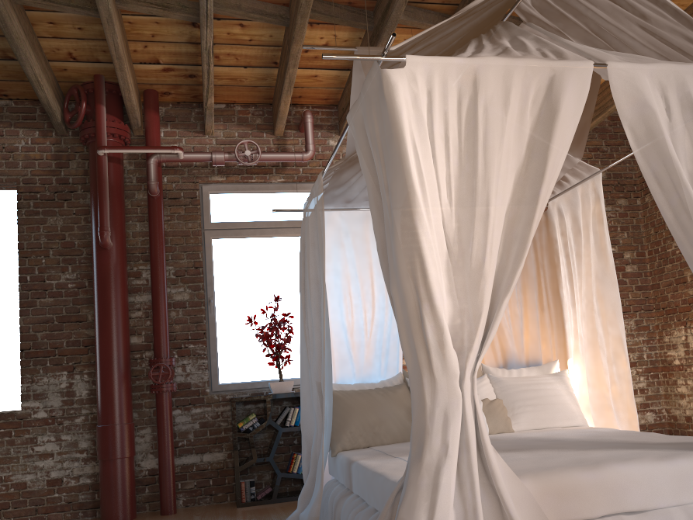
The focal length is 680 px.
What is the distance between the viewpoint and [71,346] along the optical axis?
5500 mm

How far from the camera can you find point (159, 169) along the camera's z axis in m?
5.66

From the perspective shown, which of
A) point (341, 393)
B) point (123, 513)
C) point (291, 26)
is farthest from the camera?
point (123, 513)

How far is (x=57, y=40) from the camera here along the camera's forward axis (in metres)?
4.98

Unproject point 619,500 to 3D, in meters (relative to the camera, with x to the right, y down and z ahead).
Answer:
(1.07, 0.94, 2.58)

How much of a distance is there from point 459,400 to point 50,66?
435 centimetres

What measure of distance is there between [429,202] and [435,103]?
387 mm

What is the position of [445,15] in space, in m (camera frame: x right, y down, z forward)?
(0.70, -1.74, 4.98)

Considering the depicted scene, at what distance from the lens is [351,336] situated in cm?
463

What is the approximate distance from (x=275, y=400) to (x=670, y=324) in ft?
12.2

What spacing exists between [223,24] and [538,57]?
2840mm

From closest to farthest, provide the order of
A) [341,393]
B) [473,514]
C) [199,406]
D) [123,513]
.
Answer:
[473,514] → [341,393] → [123,513] → [199,406]

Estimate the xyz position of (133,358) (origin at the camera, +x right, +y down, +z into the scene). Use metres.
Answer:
(-1.72, 0.79, 5.57)

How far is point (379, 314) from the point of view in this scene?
466 centimetres

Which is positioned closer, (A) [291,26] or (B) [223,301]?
(A) [291,26]

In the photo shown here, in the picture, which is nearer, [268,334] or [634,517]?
[634,517]

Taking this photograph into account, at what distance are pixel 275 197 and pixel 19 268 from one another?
2.13 metres

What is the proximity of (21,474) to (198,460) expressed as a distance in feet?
4.29

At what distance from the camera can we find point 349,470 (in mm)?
3676

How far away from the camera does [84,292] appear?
5592 millimetres

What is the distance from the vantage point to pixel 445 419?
2.35m

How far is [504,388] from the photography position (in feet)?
14.9

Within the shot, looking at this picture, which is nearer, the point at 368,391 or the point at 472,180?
the point at 472,180
